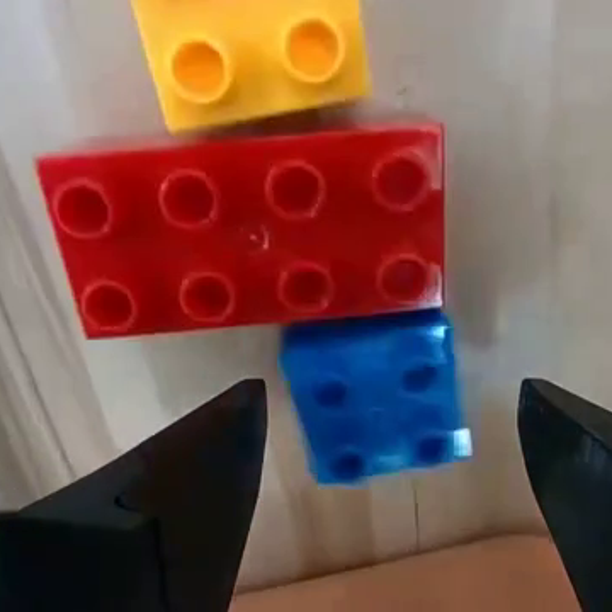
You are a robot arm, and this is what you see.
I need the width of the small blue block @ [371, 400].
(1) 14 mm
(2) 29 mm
(2) 29 mm
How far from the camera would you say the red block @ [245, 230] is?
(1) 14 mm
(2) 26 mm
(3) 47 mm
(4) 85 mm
(4) 85 mm
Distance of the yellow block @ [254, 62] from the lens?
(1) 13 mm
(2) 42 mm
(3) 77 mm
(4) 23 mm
(3) 77 mm
